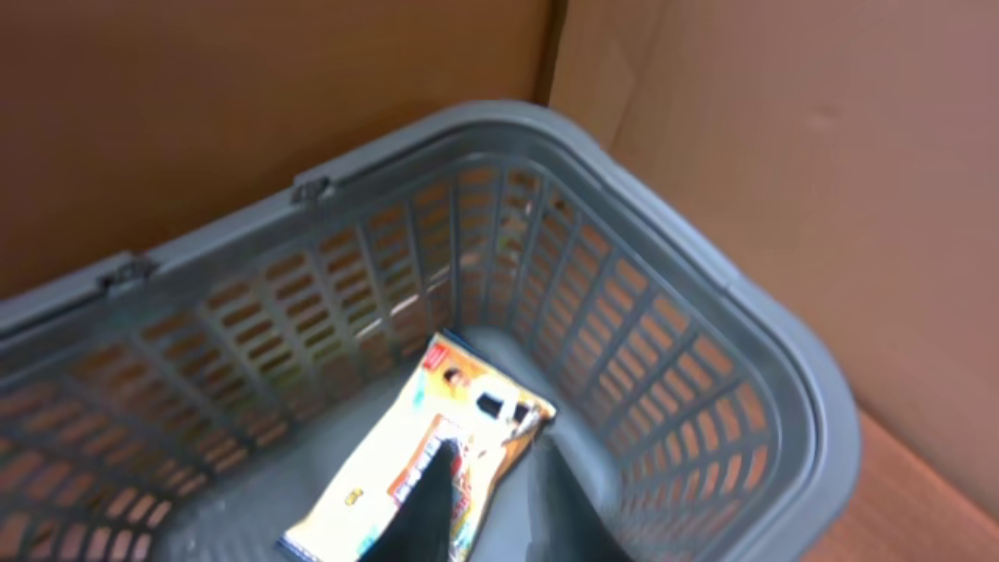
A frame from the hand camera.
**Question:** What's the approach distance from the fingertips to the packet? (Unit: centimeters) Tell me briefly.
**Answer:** 29.5 cm.

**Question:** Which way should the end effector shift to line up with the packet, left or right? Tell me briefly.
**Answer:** From what I can see, left.

